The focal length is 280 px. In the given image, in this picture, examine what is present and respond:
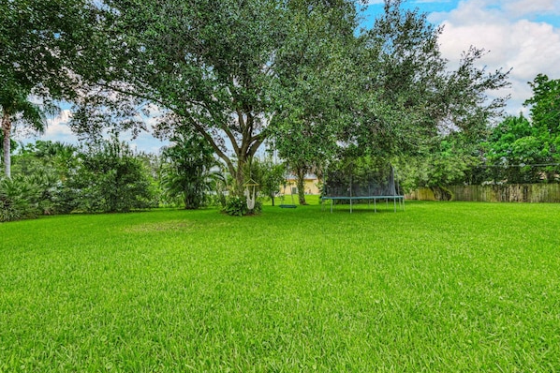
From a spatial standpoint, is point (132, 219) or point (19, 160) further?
point (19, 160)

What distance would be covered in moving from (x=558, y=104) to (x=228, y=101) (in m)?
22.8

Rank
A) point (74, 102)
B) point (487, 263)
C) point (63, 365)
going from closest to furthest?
point (63, 365) → point (487, 263) → point (74, 102)

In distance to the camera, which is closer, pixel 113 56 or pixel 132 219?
pixel 113 56

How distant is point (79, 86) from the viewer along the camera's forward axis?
23.8 ft

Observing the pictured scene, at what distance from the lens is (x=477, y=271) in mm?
2812

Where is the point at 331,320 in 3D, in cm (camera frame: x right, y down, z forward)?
(33, 86, 181)

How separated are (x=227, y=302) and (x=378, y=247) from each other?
2.59 meters

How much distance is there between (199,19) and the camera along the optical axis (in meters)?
5.58

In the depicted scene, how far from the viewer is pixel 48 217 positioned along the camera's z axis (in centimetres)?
965

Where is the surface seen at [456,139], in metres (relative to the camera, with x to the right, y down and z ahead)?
(5.99, -1.60, 9.65)

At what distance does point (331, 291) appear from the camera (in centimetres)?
229

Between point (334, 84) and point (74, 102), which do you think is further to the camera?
point (74, 102)

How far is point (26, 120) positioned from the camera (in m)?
11.7

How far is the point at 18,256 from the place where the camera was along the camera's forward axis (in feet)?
12.5

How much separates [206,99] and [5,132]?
36.8 feet

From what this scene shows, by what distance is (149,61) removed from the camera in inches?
246

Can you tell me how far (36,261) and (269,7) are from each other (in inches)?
230

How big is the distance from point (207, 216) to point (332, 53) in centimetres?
577

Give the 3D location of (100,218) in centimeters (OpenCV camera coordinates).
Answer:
(-573, 103, 890)

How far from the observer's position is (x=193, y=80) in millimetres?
5929

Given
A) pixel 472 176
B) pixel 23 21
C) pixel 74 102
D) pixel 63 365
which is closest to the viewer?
pixel 63 365

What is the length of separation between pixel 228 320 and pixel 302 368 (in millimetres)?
661
